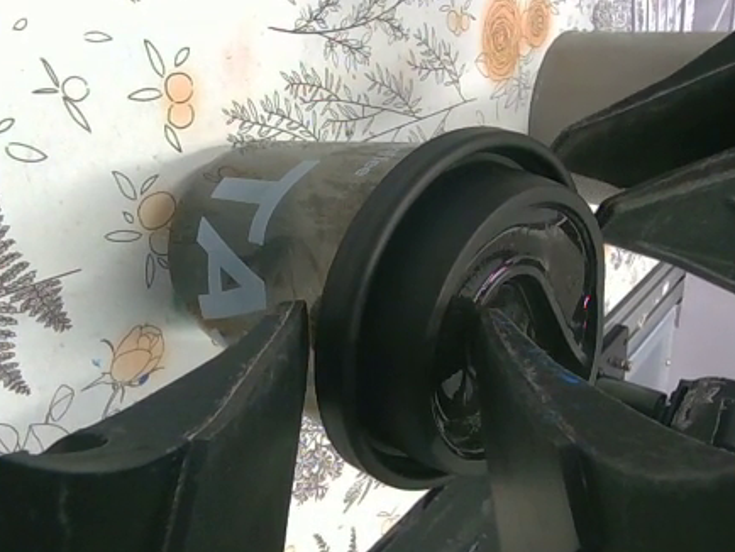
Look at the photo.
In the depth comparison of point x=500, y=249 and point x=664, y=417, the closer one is point x=500, y=249.
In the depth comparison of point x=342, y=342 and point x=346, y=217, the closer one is point x=342, y=342.
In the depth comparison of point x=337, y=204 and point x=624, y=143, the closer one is point x=337, y=204.
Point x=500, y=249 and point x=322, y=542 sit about 8.2 in from each other.
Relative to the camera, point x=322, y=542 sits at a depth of 11.9 in.
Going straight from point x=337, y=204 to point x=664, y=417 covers 16.6 in.
